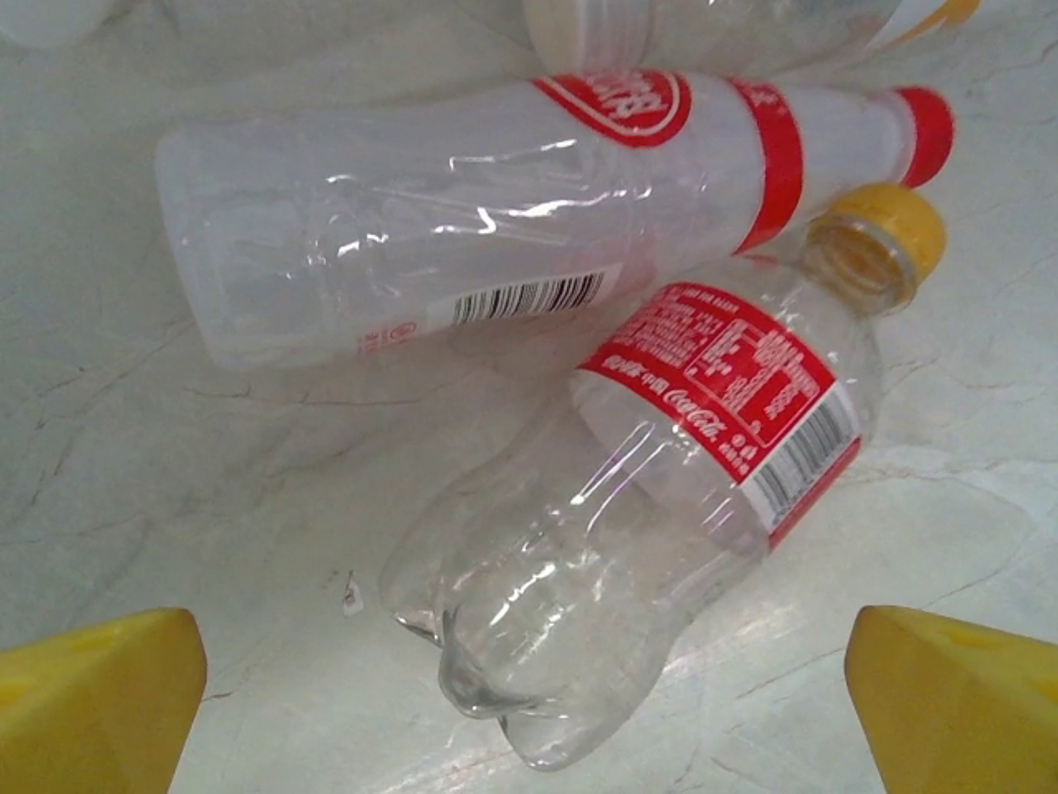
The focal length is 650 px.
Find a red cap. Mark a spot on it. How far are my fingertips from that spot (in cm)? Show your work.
Where the fingertips would meet: pixel (525, 644), depth ≈ 9.3 cm
Red cap: pixel (931, 111), depth ≈ 17.7 cm
Ahead = object depth − fingertip depth = 17.7 − 9.3 = 8.4 cm
Right of the fingertips ≈ 11.3 cm
Down from the fingertips ≈ -11.4 cm
Total distance = √(ahead² + right² + down²) = √(8.4² + 11.3² + (-11.4)²) = 18.1 cm
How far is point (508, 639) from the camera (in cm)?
12.8
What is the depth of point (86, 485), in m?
0.161
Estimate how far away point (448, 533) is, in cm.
17.5
